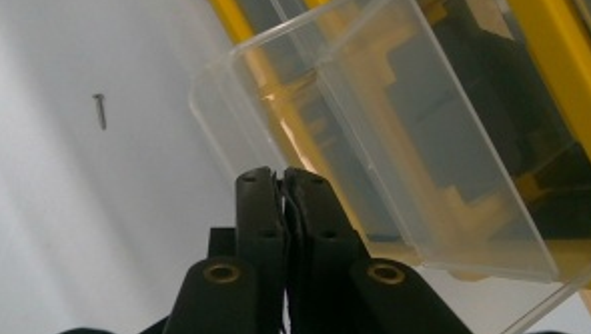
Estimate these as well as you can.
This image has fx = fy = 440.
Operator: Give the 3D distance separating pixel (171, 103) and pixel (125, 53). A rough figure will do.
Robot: They're about 48 mm apart.
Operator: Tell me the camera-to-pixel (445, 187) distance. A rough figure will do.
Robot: About 190 mm from the camera.
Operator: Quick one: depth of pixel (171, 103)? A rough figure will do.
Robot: Estimated at 311 mm.
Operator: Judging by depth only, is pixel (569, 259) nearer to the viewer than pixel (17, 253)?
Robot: Yes.
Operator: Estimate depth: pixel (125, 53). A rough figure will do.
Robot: It's about 304 mm away.
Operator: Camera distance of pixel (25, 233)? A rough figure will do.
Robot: Maybe 261 mm.
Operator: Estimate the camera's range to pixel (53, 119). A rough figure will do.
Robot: Roughly 279 mm from the viewpoint.
